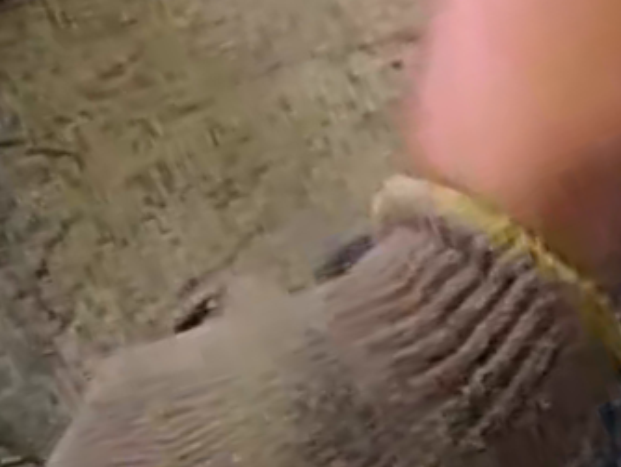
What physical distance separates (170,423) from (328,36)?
3.622 feet

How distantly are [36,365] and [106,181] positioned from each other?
18.6cm

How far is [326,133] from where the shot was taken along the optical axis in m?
1.30

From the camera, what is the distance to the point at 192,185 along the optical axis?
1286mm

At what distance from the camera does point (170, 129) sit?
129.2 cm

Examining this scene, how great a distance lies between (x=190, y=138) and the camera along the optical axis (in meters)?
1.29

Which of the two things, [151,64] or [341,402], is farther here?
[151,64]

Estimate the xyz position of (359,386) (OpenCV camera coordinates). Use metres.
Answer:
(0.009, 0.027, 0.238)

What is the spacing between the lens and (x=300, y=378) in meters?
0.24

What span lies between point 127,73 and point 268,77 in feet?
0.46

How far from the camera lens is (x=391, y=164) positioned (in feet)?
4.33

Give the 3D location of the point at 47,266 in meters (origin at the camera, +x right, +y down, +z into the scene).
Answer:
(-0.248, 0.031, 1.255)

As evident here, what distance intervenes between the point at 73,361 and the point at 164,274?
11.8 cm

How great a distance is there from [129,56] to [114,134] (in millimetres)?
83

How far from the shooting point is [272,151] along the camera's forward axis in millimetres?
1298

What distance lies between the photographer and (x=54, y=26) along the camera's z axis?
1.31m

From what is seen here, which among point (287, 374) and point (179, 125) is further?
point (179, 125)

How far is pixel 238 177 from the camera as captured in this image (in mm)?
1291

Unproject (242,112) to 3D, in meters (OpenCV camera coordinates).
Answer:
(-0.067, -0.118, 1.303)

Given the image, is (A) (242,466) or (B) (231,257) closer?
(A) (242,466)

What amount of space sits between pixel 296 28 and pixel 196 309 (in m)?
0.30
